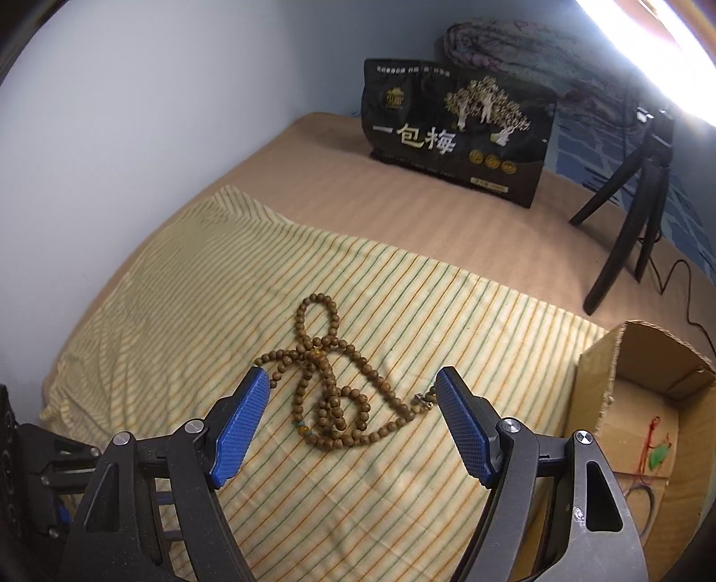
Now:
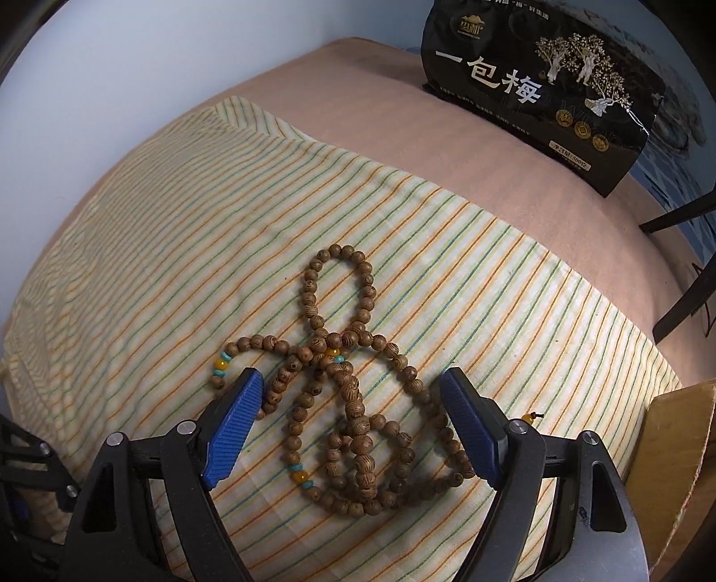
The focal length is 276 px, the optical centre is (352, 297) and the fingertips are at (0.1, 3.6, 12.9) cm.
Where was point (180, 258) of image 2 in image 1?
[215, 313]
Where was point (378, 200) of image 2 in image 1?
[337, 260]
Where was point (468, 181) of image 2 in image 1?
[401, 232]
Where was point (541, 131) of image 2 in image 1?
[463, 171]
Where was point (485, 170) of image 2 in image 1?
[415, 219]
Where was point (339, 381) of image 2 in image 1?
[322, 368]
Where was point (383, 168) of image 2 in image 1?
[339, 237]
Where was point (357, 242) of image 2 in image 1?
[326, 290]
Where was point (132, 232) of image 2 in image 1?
[173, 298]
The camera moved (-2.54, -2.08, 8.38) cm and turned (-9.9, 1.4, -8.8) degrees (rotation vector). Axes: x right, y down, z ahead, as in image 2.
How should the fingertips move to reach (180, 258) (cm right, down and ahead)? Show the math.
Match in image 1: (215, 313)
Lens distortion: too large to triangulate
Estimated depth: about 14.2 cm
Right of the camera: about -10.4 cm
Down from the camera: about -2.4 cm
Offset = (right, down, depth) - fingertips = (-10.4, -2.4, 14.2) - (0.1, 3.6, 12.9) = (-10.5, -6.0, 1.3) cm
Between the fingers? no
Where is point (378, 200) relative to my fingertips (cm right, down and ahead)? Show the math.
Match in image 1: (337, 260)
Lens distortion: small
Corrected for the turn = (337, 260) rotated by (9.9, -1.4, 8.8) degrees = (339, 207)
Disparity in x = 339 - 378 = -39 px
Pixels from centre = 339 - 352 = -13 px
Depth = (focal length * move right - pixels from centre * move ahead) / disparity = (276 * (-2.54) - (-13) * 8.38) / (-39) = (-701.04 - (-108.94)) / (-39) = -592.1 / (-39) = 15.2 cm
Right of the camera: about 1.5 cm
Down from the camera: about -5.6 cm
Offset = (right, down, depth) - fingertips = (1.5, -5.6, 15.2) - (0.1, 3.6, 12.9) = (1.4, -9.2, 2.3) cm
Between the fingers? no
